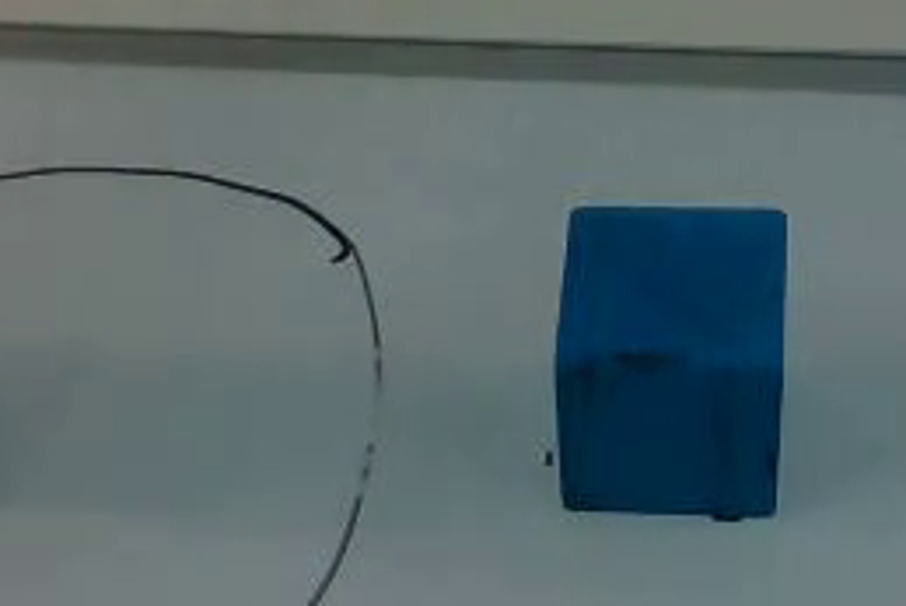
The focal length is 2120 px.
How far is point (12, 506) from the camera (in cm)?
49.1
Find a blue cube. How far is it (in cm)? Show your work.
Pixel: (673, 295)
Edge pixels: (665, 511), (674, 207)
Size in the image = sqrt((674 - 665)^2 + (511 - 207)^2) = 304 px
True size: about 6.7 cm
Depth = focal length * true size / size in the image = 2120 * 6.7 / 304 = 46.7 cm
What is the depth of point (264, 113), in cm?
57.6
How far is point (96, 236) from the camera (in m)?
0.549
